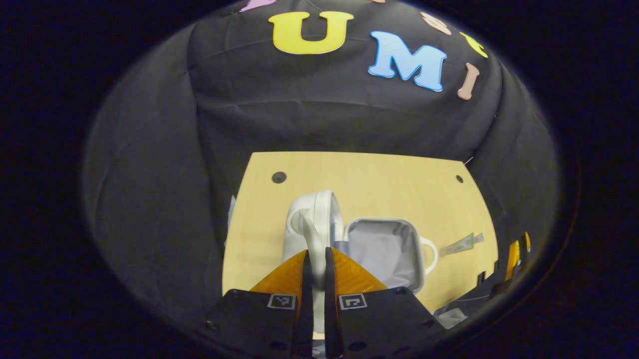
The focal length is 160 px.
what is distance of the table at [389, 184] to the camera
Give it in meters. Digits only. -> 0.619
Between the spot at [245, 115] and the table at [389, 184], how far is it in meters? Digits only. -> 0.837
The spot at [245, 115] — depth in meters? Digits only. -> 0.742
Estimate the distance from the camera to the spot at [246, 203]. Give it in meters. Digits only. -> 0.549
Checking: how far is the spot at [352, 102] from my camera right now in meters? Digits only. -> 0.672
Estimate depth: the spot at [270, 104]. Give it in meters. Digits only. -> 0.697
